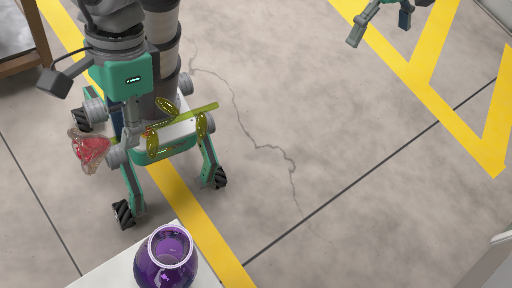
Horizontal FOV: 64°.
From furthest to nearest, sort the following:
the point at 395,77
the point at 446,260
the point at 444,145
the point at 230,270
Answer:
1. the point at 395,77
2. the point at 444,145
3. the point at 446,260
4. the point at 230,270

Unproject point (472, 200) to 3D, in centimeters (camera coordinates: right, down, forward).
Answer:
(107.0, 27.9, 202.9)

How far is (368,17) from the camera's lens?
0.714 meters

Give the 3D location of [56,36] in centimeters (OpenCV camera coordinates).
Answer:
(-91.9, -49.5, 189.1)

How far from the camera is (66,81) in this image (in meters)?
0.425

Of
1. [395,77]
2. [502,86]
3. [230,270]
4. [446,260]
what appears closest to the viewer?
[230,270]

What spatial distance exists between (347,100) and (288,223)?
2.510 ft

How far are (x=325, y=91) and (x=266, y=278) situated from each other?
3.290ft

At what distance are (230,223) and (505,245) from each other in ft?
3.947

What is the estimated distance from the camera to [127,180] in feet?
4.494

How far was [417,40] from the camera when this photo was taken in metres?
2.485

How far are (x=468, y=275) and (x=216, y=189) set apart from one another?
45.21 inches

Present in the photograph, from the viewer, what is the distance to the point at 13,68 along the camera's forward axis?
1.577 metres

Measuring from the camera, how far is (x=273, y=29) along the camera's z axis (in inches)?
88.22

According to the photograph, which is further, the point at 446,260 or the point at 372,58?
the point at 372,58

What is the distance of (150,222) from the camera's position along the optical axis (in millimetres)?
1605

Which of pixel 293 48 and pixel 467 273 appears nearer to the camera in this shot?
pixel 467 273

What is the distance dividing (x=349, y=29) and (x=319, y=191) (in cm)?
106.3

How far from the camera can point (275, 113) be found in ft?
6.517

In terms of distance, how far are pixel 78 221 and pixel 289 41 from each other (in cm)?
138.1

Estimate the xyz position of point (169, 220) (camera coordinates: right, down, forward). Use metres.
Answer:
(-0.343, 0.303, 1.626)

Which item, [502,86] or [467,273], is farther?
[502,86]

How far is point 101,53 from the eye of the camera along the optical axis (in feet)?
1.449
